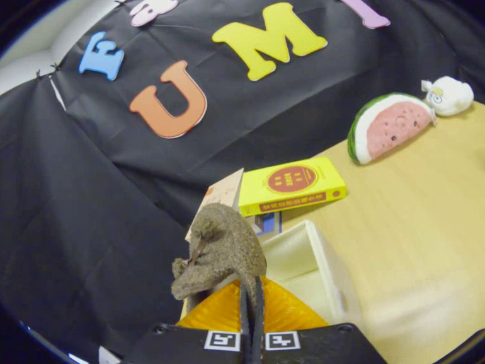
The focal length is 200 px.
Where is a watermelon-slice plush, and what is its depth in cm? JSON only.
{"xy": [389, 127], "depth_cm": 44.1}
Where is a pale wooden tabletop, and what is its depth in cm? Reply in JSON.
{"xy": [417, 234], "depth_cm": 27.8}
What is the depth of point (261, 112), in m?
0.74
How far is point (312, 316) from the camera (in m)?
0.09
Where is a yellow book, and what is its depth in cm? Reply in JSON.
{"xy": [291, 185], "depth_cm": 50.4}
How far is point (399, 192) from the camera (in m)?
0.39
